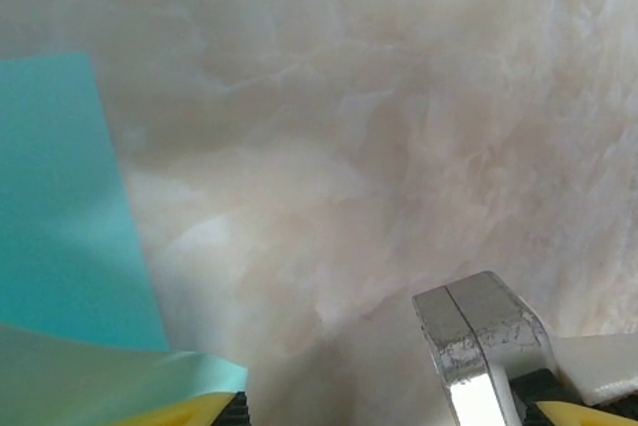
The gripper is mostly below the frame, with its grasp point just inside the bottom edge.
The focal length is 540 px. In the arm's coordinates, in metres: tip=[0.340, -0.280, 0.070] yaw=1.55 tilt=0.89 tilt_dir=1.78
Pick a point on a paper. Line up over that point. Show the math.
Paper: pixel (46, 246)
Where the gripper would land: (212, 329)
Error right in the picture ≈ -0.031 m
Error up in the picture ≈ 0.027 m
Picture right, in the arm's axes = (cos(yaw), sin(yaw)) = (cos(1.55), sin(1.55)) = (0.021, 1.000)
Picture up, in the arm's axes = (-sin(yaw), cos(yaw)) = (-1.000, 0.021)
Move = error right · picture right + error up · picture up = -0.031 · (0.021, 1.000) + 0.027 · (-1.000, 0.021) = (-0.028, -0.030) m
New position = tip + move = (0.340, -0.280) + (-0.028, -0.030) = (0.312, -0.310) m
Distance to move = √((-0.028)² + (-0.030)²) = 0.041 m
Lined up before moving (within 0.02 m)? 0.041 ≥ 0.02, so no
